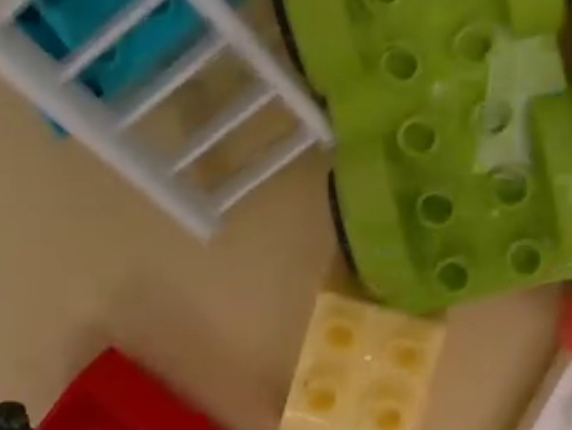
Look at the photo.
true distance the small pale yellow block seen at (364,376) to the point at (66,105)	93 mm
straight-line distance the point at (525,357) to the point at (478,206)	51 mm
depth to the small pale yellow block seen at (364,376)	167 mm
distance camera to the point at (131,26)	158 mm
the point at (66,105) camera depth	152 mm
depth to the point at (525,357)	177 mm
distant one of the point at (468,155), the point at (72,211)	the point at (72,211)
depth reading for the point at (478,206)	153 mm
